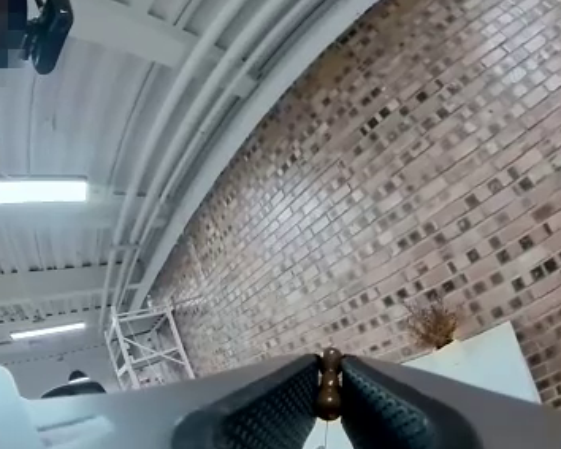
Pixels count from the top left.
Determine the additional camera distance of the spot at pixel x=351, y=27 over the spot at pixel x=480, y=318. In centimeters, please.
Roughly 44.8 centimeters
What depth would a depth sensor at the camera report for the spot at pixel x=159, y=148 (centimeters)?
Roughly 192.9 centimeters
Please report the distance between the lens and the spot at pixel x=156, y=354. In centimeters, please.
Roughly 227.5 centimeters
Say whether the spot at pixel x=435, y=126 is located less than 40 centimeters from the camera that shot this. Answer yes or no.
No
